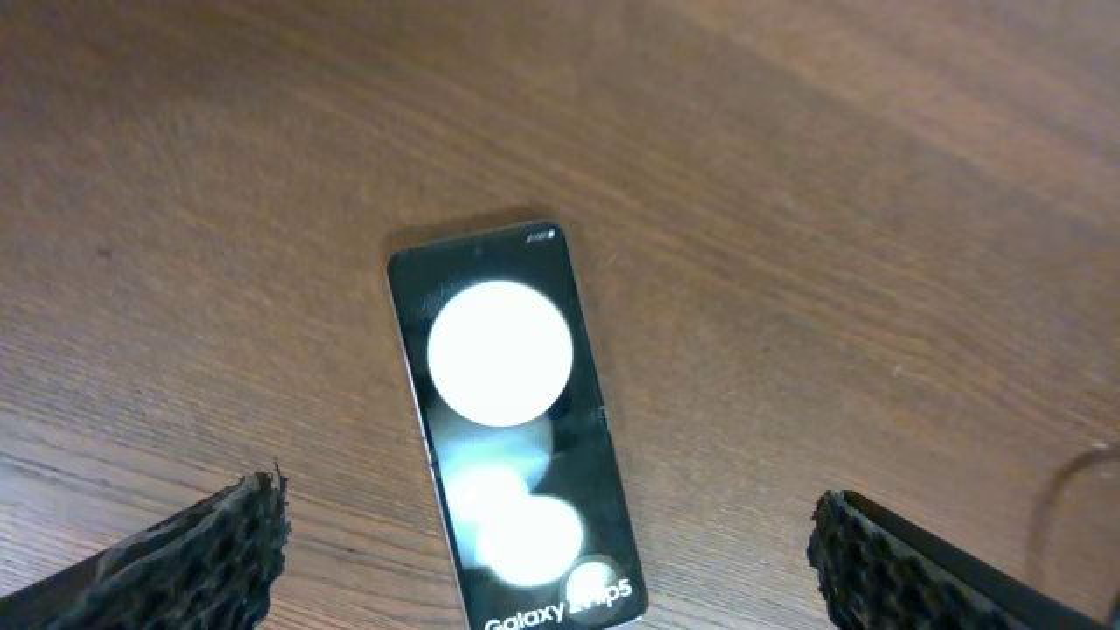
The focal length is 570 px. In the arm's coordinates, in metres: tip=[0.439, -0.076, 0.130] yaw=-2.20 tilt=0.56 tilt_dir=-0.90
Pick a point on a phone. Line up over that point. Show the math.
Phone: at (499, 364)
Where the gripper would land: (504, 427)
Gap right in the image ~ -0.002 m
Gap up in the image ~ 0.025 m
Image right, in the arm's axes = (cos(yaw), sin(yaw)) = (cos(-2.20), sin(-2.20)) = (-0.589, -0.808)
Image up, in the arm's axes = (-sin(yaw), cos(yaw)) = (0.808, -0.589)
Move = gap right * image right + gap up * image up = -0.002 * (-0.589, -0.808) + 0.025 * (0.808, -0.589) = (0.021, -0.013) m
Goal = tip + move = (0.439, -0.076) + (0.021, -0.013) = (0.460, -0.089) m
Distance to move = sqrt(0.021**2 + (-0.013)**2) = 0.025 m
Already lined up (within 0.02 m)? 0.025 >= 0.02, so no
